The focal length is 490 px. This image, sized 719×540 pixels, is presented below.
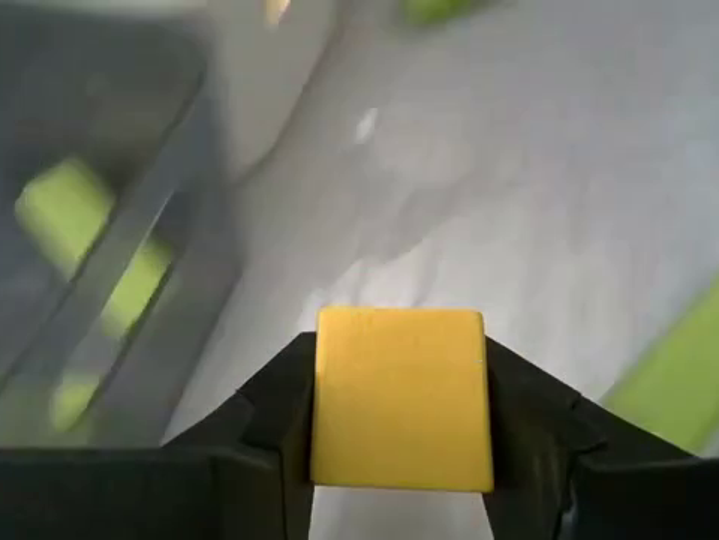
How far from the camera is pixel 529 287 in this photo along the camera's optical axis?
178mm

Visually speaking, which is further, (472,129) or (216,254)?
(472,129)

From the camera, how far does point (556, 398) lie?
0.075 metres

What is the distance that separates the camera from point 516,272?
0.592ft

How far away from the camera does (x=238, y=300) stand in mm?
175

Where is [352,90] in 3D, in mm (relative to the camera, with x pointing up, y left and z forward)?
(85, 4, 230)

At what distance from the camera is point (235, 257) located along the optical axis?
0.573 feet

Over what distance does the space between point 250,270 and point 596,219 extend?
134mm

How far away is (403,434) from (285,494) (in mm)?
22

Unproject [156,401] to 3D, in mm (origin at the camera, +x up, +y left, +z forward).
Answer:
(-40, 61, 142)

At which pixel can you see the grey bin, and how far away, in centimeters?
[12,210], 19.4 centimeters

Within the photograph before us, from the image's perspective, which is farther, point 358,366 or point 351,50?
point 351,50

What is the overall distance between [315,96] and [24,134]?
0.126 m

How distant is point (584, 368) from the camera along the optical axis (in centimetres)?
16.2

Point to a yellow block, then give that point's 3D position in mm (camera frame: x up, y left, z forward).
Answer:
[400, 396], at (-21, -7, 82)

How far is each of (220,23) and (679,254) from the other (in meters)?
0.177

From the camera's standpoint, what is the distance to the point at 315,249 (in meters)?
0.186

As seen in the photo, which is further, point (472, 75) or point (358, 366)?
point (472, 75)

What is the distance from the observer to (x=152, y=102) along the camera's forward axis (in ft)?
0.509
